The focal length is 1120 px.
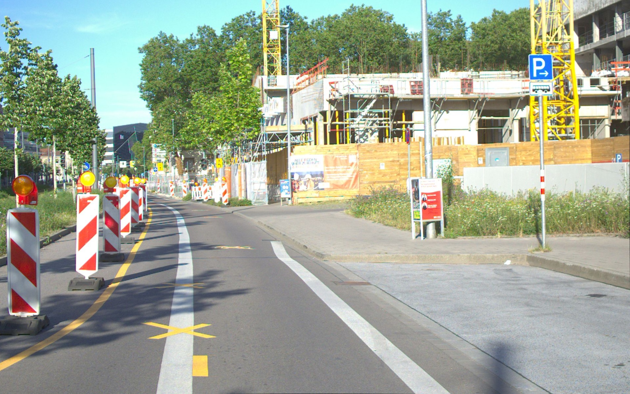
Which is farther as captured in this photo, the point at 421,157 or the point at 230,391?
the point at 421,157

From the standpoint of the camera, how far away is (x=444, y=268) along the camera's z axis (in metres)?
17.8

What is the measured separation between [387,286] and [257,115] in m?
45.5

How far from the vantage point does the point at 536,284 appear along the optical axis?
1492 centimetres

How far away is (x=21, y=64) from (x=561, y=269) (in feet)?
65.9

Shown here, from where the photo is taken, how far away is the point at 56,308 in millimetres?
12754

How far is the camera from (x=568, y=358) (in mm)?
9321

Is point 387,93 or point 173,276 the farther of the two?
point 387,93

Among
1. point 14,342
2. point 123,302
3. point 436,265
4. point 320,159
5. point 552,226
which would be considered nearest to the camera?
point 14,342

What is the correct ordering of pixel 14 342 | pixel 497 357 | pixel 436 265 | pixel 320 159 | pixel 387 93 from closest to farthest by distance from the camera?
1. pixel 497 357
2. pixel 14 342
3. pixel 436 265
4. pixel 320 159
5. pixel 387 93

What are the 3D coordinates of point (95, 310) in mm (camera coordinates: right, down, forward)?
(-2440, 1311, 12649)

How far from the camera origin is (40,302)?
11.2m

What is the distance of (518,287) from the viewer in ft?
48.0

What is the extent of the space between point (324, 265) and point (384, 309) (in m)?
6.20

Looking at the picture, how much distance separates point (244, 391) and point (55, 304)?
224 inches

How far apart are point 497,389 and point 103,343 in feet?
12.3

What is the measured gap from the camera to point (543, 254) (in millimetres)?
17805

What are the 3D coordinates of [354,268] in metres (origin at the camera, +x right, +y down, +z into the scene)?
(0.68, 1.23, 18.50)

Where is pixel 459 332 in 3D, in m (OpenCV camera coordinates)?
(1.43, 1.36, 11.02)

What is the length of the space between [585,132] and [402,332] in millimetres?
60518

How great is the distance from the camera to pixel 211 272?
17.5 metres

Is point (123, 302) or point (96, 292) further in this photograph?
point (96, 292)

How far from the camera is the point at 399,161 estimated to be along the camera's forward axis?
179 ft
